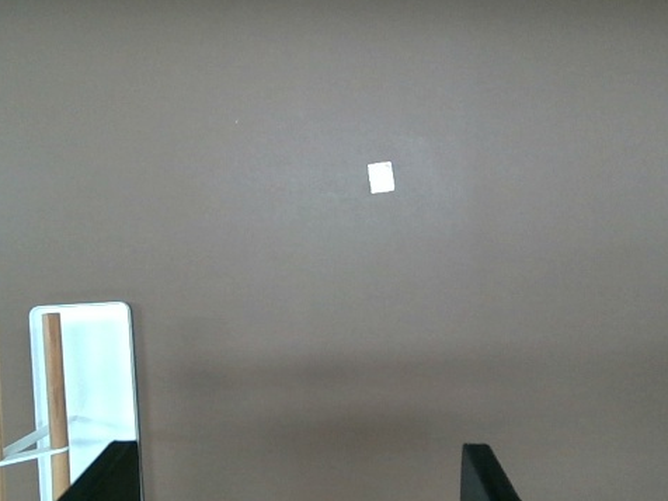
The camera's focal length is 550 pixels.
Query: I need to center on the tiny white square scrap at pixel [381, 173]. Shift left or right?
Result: Right, that's it.
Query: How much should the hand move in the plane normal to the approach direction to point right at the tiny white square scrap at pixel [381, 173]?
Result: It's 0.055 m right and 0.105 m up in the gripper's frame.
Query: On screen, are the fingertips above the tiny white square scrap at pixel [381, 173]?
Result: No.
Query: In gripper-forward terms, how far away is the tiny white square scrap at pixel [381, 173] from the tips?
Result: 0.413 m in the pointing direction.
